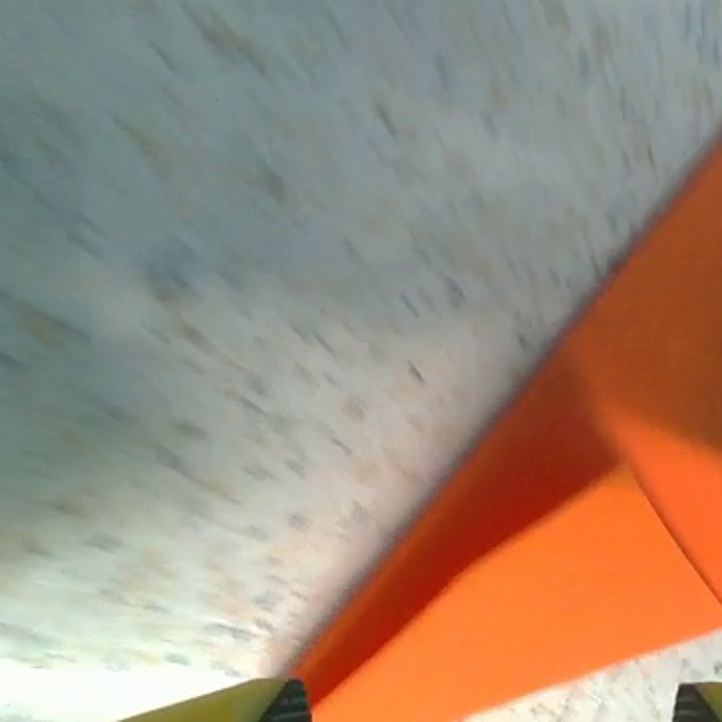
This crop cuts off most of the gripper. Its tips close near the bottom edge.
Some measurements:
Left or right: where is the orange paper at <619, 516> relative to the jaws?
The orange paper at <619, 516>? right.

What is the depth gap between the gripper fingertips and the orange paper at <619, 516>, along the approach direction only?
About 3.0 in along the axis.

